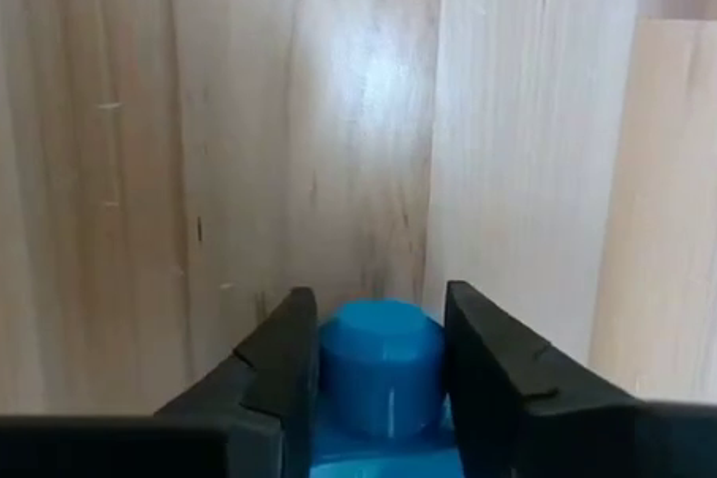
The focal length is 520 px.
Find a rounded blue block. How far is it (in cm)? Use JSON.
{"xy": [380, 339], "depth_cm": 8.9}
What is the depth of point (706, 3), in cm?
10.6
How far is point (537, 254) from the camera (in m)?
0.115
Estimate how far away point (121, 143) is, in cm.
10.1
